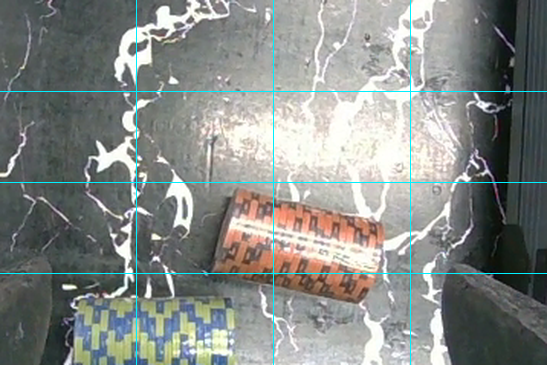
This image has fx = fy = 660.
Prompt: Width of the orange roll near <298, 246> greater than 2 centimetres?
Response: Yes.

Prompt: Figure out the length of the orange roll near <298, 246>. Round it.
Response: 7 centimetres.

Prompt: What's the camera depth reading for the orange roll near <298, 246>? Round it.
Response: 28 centimetres.

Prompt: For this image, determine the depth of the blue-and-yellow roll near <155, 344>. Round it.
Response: 27 centimetres.

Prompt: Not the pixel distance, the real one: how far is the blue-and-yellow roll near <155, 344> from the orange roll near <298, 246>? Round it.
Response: 7 centimetres.

